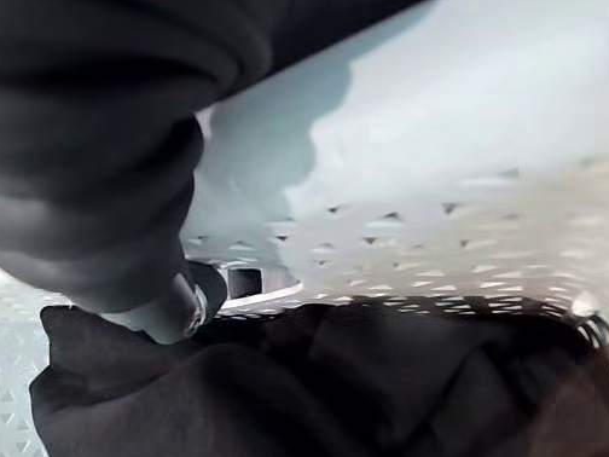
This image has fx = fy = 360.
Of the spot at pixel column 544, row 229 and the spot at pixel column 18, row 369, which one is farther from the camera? The spot at pixel column 18, row 369
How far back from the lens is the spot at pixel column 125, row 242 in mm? Roughly 57 mm
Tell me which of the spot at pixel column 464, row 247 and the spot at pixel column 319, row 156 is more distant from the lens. The spot at pixel column 464, row 247
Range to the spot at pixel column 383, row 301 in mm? Roughly 151 mm
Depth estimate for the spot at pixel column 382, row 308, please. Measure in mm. Roughly 161 mm
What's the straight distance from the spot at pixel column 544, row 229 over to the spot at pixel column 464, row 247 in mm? Roughly 16 mm
